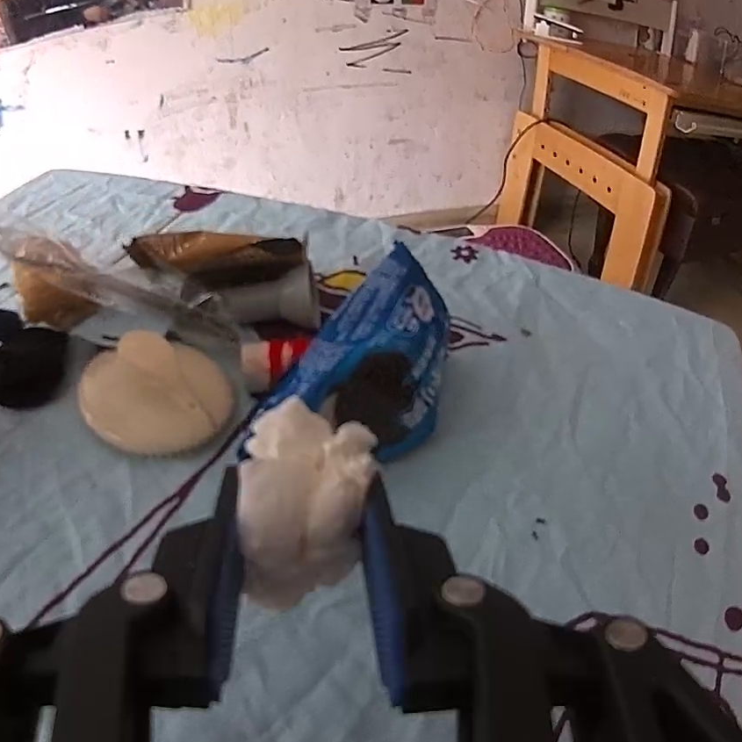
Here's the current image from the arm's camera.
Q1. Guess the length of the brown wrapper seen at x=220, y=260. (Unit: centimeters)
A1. 8.2

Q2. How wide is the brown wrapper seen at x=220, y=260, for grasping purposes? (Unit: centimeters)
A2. 2.6

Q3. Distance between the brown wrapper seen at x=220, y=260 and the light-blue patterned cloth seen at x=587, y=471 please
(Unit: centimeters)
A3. 18.4

